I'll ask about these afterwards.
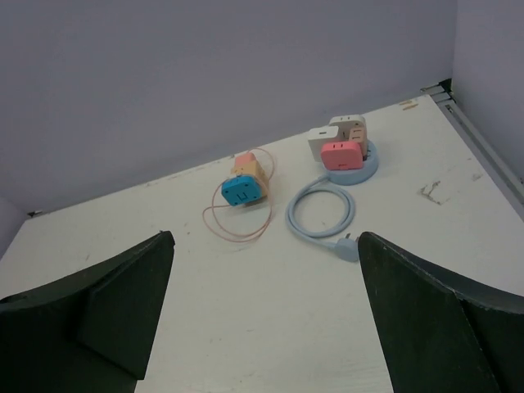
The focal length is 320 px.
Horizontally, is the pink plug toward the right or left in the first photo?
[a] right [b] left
[a]
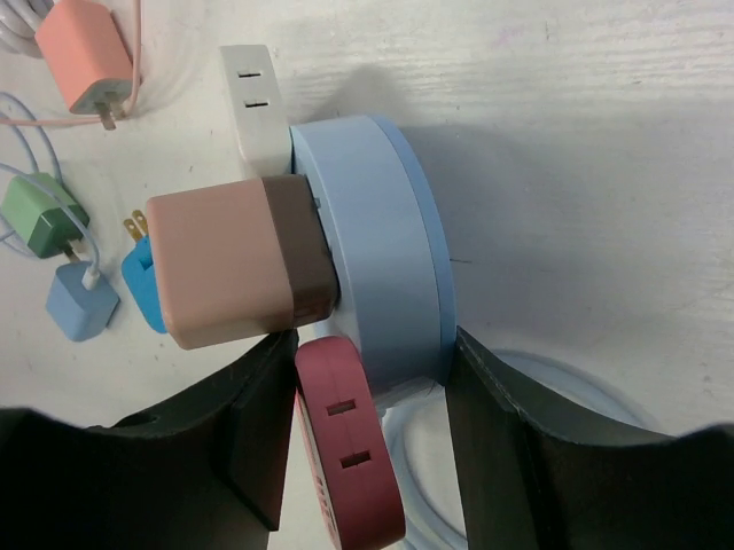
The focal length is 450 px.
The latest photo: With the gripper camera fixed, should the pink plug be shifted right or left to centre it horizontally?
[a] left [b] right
[b]
